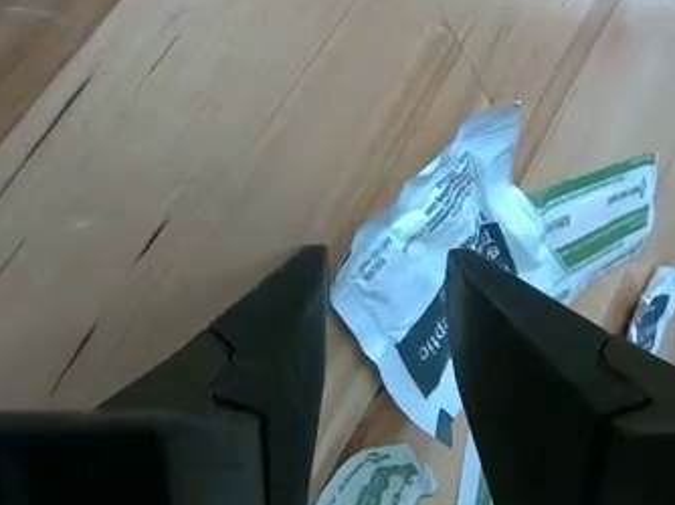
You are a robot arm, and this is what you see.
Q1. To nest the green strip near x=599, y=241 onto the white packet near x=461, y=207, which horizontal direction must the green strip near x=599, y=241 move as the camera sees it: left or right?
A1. left

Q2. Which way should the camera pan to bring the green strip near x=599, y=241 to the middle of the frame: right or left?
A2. right

